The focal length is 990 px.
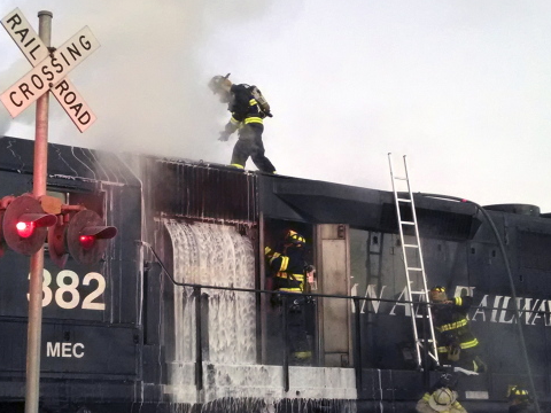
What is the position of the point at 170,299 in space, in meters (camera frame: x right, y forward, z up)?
(-1.02, 9.51, -0.90)

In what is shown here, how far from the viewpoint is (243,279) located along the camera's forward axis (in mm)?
10305

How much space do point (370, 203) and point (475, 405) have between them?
2.61 meters

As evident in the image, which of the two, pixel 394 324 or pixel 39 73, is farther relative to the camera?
pixel 394 324

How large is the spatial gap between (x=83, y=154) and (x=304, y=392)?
11.0 feet

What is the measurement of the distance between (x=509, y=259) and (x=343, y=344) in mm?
3183

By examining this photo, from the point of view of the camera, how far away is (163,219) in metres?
9.71

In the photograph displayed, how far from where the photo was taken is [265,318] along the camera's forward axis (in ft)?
33.6

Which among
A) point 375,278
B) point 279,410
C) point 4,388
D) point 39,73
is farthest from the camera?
point 375,278

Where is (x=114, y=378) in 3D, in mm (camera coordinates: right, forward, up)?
(-1415, 8608, -1507)

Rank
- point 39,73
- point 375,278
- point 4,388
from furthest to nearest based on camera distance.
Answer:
point 375,278
point 4,388
point 39,73

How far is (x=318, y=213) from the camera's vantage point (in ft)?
36.0

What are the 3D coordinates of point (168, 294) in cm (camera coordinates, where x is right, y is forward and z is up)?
(-104, 950, -85)

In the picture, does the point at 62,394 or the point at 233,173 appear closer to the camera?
the point at 62,394

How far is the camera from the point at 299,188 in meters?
10.8

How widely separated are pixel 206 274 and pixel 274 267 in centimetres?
87

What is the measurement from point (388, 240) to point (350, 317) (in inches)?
52.1

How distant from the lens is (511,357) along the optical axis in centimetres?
1248

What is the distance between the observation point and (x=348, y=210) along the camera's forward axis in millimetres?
11278

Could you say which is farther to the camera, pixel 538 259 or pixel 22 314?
pixel 538 259

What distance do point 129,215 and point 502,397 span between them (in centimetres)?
545

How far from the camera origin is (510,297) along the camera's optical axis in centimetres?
1281

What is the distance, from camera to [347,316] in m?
10.9
